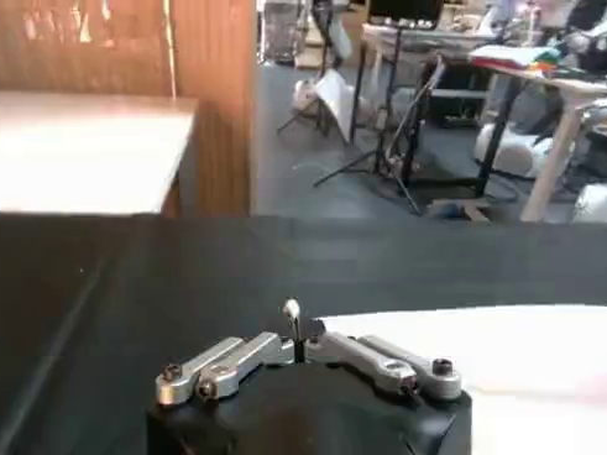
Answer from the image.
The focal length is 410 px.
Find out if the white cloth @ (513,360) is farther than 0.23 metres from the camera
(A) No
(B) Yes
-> B
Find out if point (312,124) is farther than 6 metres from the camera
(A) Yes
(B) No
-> B
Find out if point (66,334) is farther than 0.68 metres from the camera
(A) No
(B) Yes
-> A
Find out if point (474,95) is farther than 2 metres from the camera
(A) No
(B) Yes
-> B
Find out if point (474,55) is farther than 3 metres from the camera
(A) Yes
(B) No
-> B
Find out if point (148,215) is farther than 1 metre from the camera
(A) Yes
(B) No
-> B
